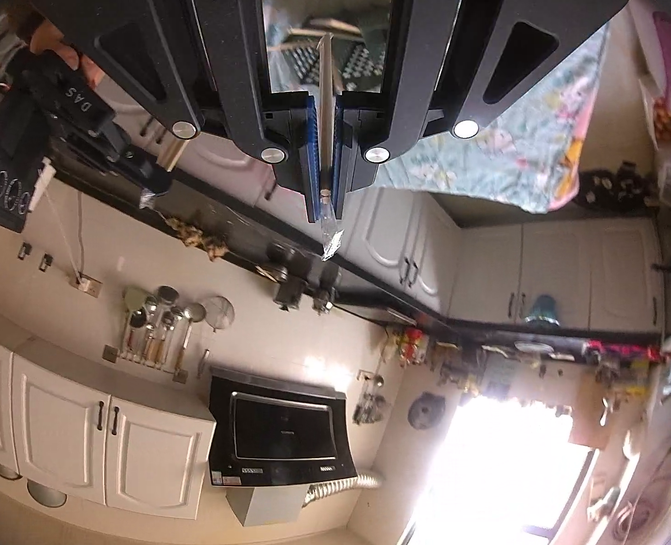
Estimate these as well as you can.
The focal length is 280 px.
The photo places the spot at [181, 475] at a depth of 83 centimetres.
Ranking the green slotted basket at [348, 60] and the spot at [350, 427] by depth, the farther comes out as the spot at [350, 427].
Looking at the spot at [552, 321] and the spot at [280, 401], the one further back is the spot at [280, 401].
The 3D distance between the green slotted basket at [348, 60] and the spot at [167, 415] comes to 119 centimetres.
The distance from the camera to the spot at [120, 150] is 13 centimetres.
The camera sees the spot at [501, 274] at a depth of 136 centimetres.
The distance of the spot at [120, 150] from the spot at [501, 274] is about 161 centimetres.
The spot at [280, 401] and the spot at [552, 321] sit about 140 centimetres from each other.
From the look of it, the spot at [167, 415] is 84 centimetres from the camera.
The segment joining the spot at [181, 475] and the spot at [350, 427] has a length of 129 centimetres.
